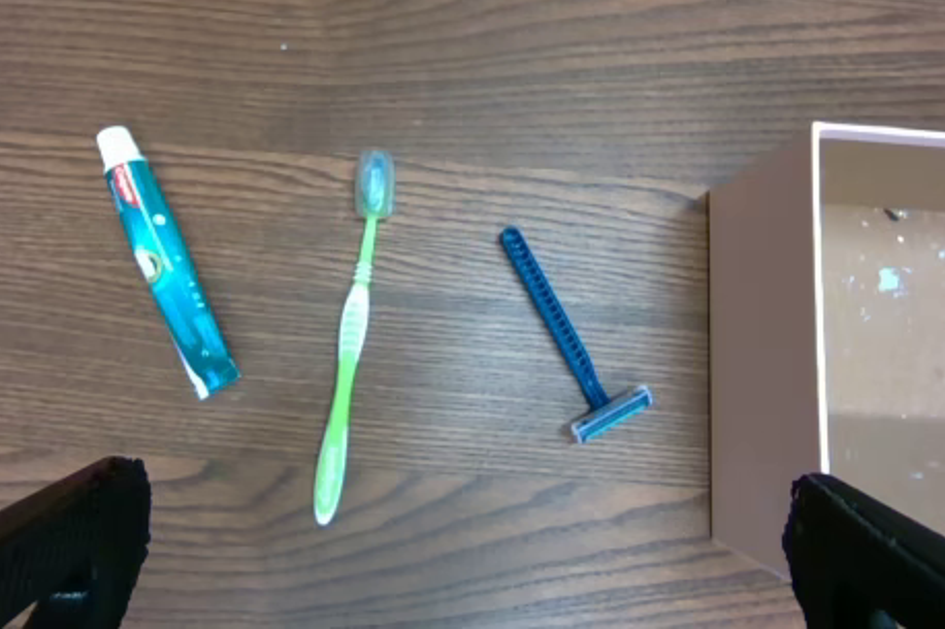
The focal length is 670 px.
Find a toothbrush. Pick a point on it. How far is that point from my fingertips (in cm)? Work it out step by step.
Where the fingertips would meet: pixel (457, 497), depth ~ 9.5 cm
Toothbrush: pixel (376, 163), depth ~ 33.8 cm
Ahead = object depth - fingertip depth = 33.8 - 9.5 = 24.3 cm
Right of the fingertips ~ -4.3 cm
Down from the fingertips ~ -8.2 cm
Straight-line distance = sqrt(ahead**2 + right**2 + down**2) = sqrt(24.3**2 + (-4.3)**2 + (-8.2)**2) = 26.0 cm
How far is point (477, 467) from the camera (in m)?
0.337
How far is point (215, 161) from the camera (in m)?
0.356
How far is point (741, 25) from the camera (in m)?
0.393
